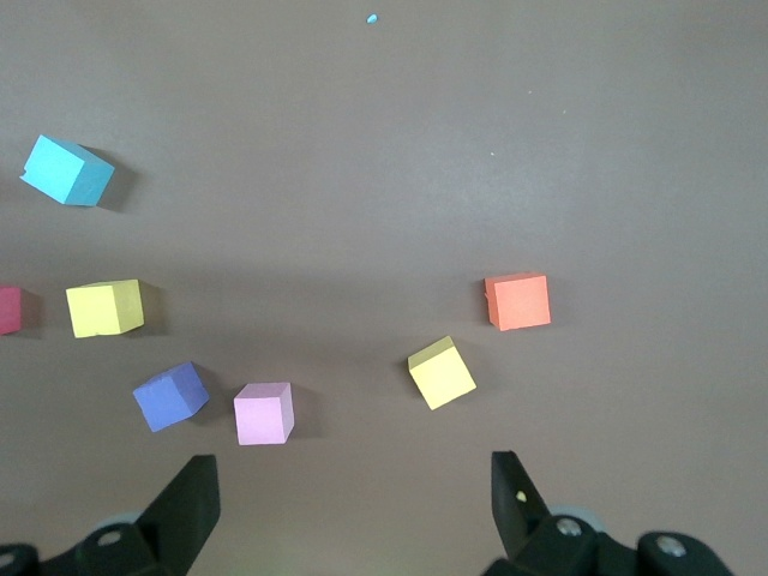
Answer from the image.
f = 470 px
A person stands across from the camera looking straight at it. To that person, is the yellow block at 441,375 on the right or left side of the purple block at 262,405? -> Left
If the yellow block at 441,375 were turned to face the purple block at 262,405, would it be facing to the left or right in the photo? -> Left
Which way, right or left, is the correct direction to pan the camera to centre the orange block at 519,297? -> Right
